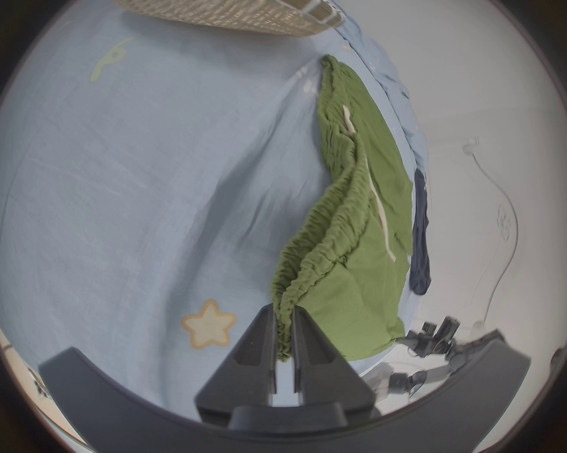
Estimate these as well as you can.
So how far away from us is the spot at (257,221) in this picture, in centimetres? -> Approx. 10.3 centimetres.
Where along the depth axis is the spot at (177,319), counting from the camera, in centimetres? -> Approx. 6.9 centimetres.
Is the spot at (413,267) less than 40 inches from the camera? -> Yep.
